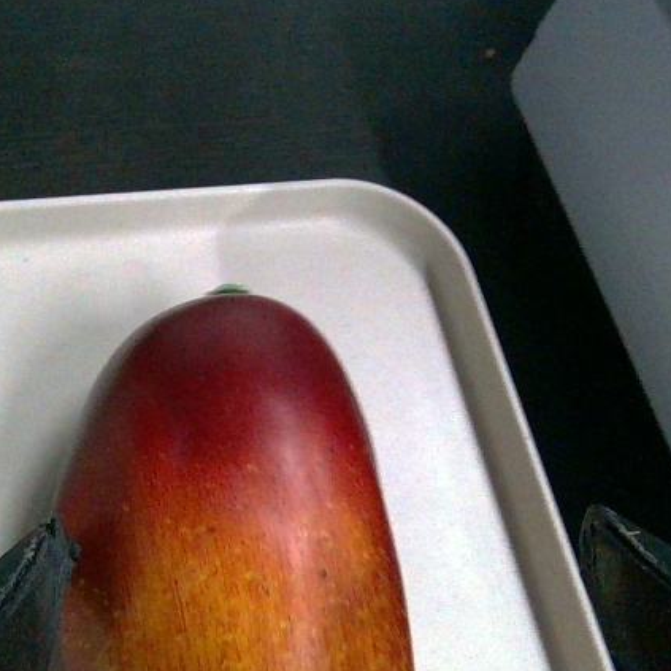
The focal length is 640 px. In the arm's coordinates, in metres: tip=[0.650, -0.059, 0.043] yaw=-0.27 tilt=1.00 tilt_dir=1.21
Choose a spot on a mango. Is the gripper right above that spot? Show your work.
Mango: pixel (241, 529)
Going straight down, the gripper lands at: (321, 529)
Error right in the picture ≈ -0.013 m
Error up in the picture ≈ -0.001 m
Picture right, in the arm's axes = (cos(yaw), sin(yaw)) = (cos(-0.27), sin(-0.27)) = (0.964, -0.267)
Picture up, in the arm's axes = (-sin(yaw), cos(yaw)) = (0.267, 0.964)
Move = error right * picture right + error up * picture up = -0.013 * (0.964, -0.267) + (-0.001) * (0.267, 0.964) = (-0.013, 0.003) m
Target = tip + move = (0.650, -0.059) + (-0.013, 0.003) = (0.637, -0.056) m
Distance to move = sqrt((-0.013)^2 + 0.003^2) = 0.013 m
Lined up (within 0.02 m)? 0.013 < 0.02, so yes
